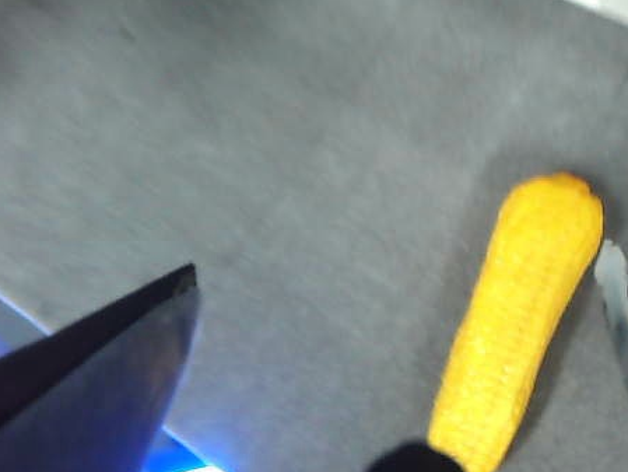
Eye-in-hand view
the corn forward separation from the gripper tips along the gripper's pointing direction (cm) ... 10.8
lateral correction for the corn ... right
